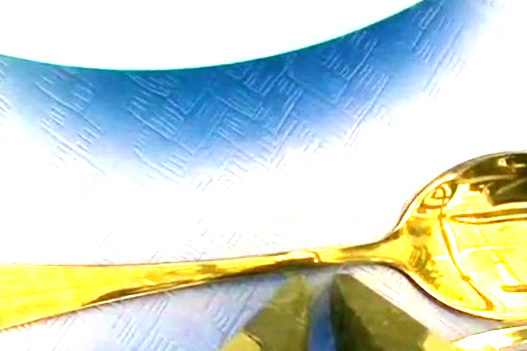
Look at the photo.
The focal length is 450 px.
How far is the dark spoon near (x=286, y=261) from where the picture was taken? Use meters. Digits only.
0.107

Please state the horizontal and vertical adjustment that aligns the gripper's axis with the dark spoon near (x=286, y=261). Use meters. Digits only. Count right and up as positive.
-0.008, 0.008

